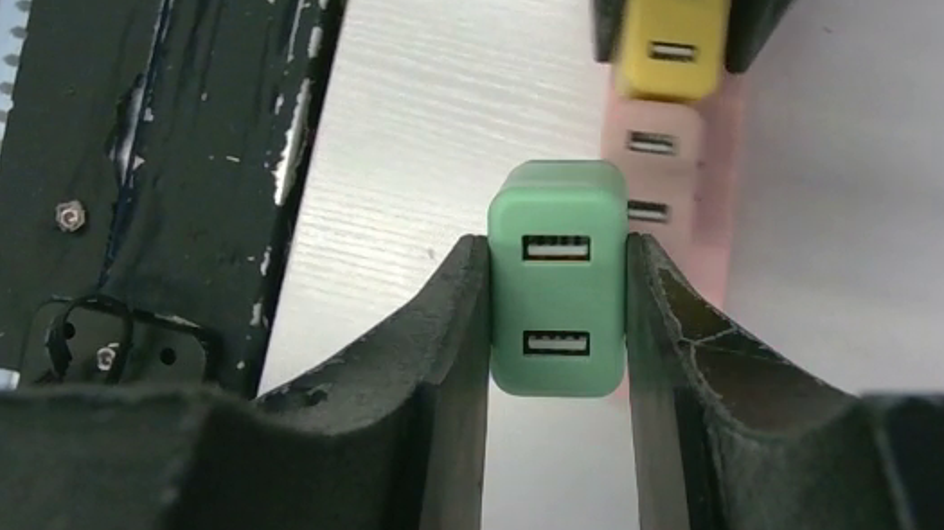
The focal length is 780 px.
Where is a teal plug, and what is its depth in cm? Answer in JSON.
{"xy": [558, 225], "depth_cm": 14.0}
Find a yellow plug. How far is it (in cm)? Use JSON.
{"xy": [669, 63], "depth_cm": 20.4}
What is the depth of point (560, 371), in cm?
14.6
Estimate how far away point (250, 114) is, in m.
0.288
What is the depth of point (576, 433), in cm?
27.7
